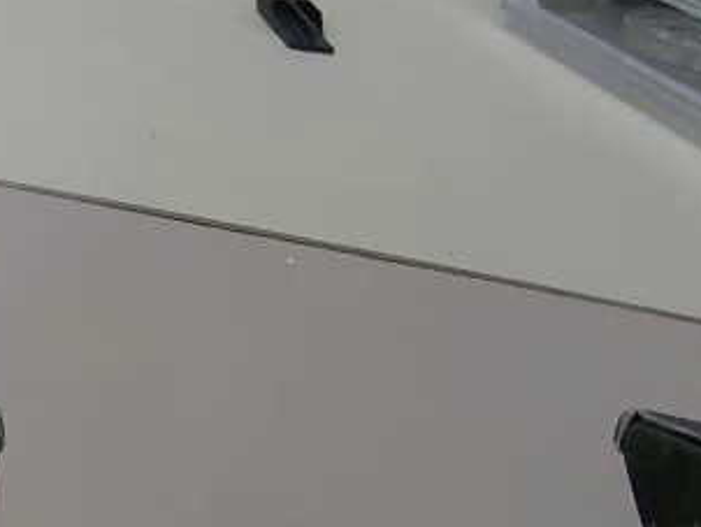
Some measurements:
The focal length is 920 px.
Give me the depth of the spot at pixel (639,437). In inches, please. 3.9 in
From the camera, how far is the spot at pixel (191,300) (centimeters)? 17.2 cm
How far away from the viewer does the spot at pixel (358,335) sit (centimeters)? 17.2 cm
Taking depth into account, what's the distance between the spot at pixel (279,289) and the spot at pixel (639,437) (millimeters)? 93 mm
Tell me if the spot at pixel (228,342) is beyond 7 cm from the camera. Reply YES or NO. YES
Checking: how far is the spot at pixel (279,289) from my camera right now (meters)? 0.180 m
